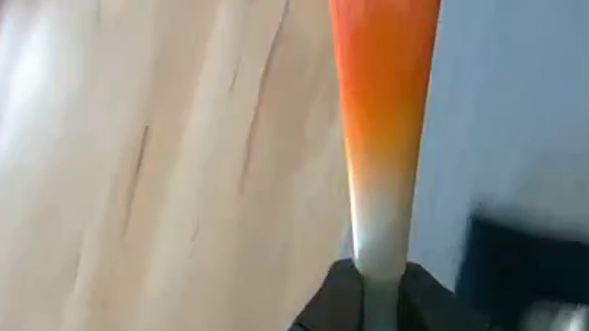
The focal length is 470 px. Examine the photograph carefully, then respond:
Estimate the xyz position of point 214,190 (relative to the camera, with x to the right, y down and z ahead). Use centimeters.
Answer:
(-4.7, 1.5, 28.0)

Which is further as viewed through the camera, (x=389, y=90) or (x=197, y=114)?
(x=197, y=114)

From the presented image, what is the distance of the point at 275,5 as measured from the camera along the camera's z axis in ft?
1.040

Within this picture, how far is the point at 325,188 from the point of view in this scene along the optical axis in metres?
0.264

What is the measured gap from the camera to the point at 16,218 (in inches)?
12.07

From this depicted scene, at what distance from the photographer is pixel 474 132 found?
25.4cm

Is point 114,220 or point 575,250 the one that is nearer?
point 575,250

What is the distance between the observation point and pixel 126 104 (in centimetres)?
31.7

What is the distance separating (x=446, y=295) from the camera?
0.082m

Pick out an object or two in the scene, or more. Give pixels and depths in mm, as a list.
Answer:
- knife (381, 100): 70 mm

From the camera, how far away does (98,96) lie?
12.77 inches

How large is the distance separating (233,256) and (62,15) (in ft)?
0.739

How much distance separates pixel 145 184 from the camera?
29.3 cm

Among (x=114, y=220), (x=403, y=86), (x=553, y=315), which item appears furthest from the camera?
(x=114, y=220)

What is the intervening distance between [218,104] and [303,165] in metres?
0.071

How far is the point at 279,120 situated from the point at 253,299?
10.6 cm

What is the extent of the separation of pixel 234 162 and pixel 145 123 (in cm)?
6.9

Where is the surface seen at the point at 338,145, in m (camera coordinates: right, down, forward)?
(0.026, -0.011, 0.271)
